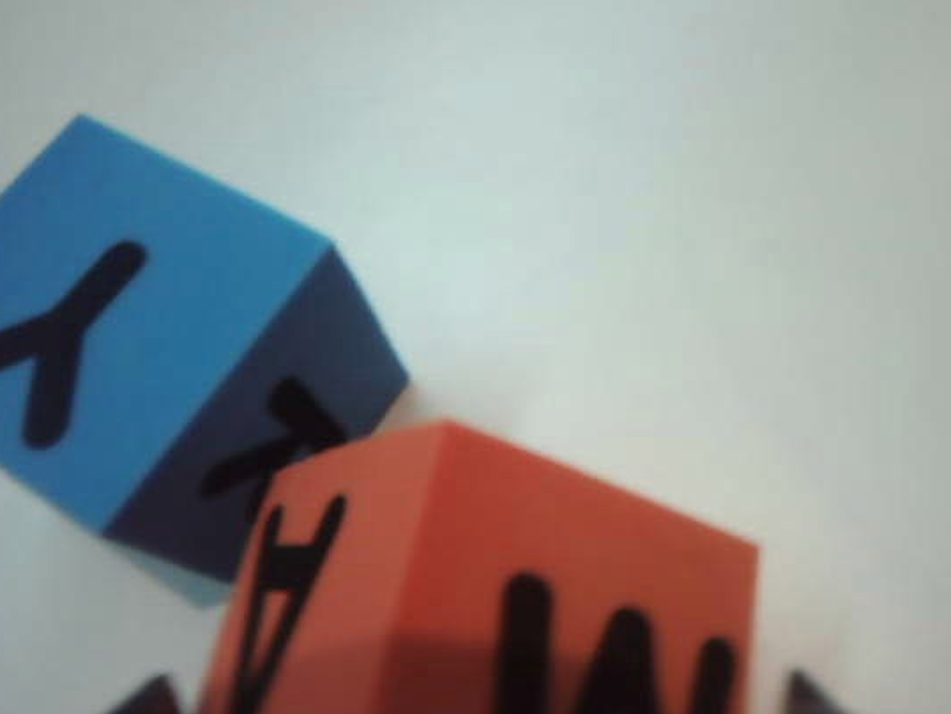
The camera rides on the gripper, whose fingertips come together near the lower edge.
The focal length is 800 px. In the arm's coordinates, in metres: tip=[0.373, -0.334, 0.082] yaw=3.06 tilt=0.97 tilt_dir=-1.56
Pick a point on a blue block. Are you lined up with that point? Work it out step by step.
Blue block: pixel (177, 343)
Spot straight below the gripper: (477, 703)
Gap right in the picture ≈ -0.042 m
Gap up in the picture ≈ 0.044 m
Picture right, in the arm's axes = (cos(yaw), sin(yaw)) = (cos(3.06), sin(3.06)) = (-0.997, 0.082)
Picture up, in the arm's axes = (-sin(yaw), cos(yaw)) = (-0.082, -0.997)
Move = gap right · picture right + gap up · picture up = -0.042 · (-0.997, 0.082) + 0.044 · (-0.082, -0.997) = (0.038, -0.047) m
New position = tip + move = (0.373, -0.334) + (0.038, -0.047) = (0.411, -0.381) m
Distance to move = √(0.038² + (-0.047)²) = 0.060 m
Lined up (within 0.02 m)? 0.060 ≥ 0.02, so no
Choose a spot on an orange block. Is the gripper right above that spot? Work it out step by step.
Orange block: pixel (467, 622)
Spot straight below the gripper: (477, 703)
Gap right in the picture ≈ 0.004 m
Gap up in the picture ≈ 0.005 m
Picture right, in the arm's axes = (cos(yaw), sin(yaw)) = (cos(3.06), sin(3.06)) = (-0.997, 0.082)
Picture up, in the arm's axes = (-sin(yaw), cos(yaw)) = (-0.082, -0.997)
Move = gap right · picture right + gap up · picture up = 0.004 · (-0.997, 0.082) + 0.005 · (-0.082, -0.997) = (-0.004, -0.005) m
New position = tip + move = (0.373, -0.334) + (-0.004, -0.005) = (0.369, -0.339) m
Distance to move = √((-0.004)² + (-0.005)²) = 0.006 m
Lined up (within 0.02 m)? 0.006 < 0.02, so yes
